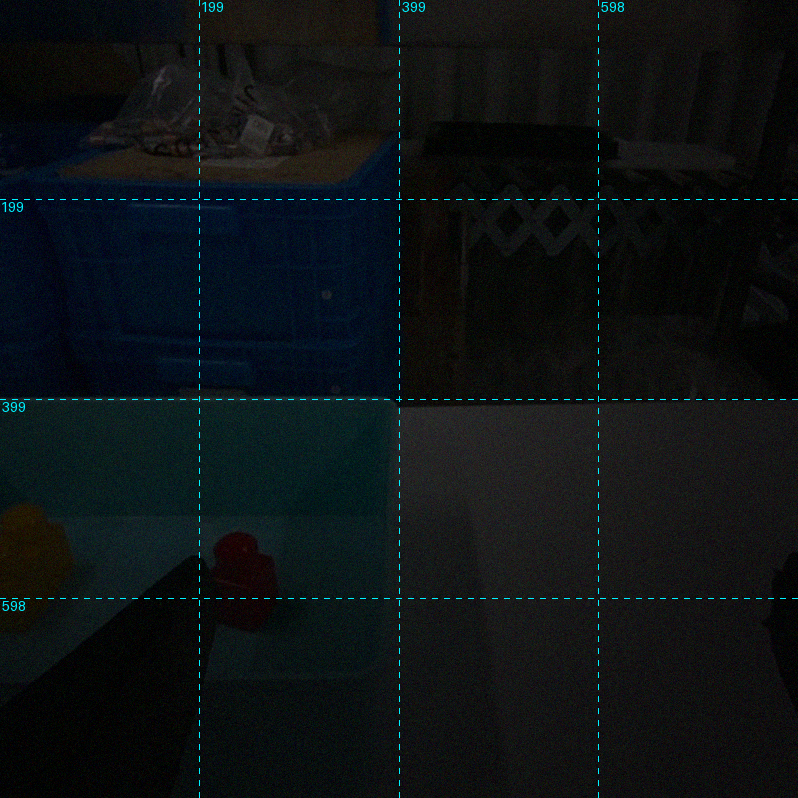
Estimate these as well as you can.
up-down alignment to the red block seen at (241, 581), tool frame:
Down: 21.0 cm.
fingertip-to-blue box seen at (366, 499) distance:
40.3 cm.
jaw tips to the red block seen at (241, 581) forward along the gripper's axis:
21.2 cm.
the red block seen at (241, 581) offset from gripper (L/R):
Left: 12.1 cm.
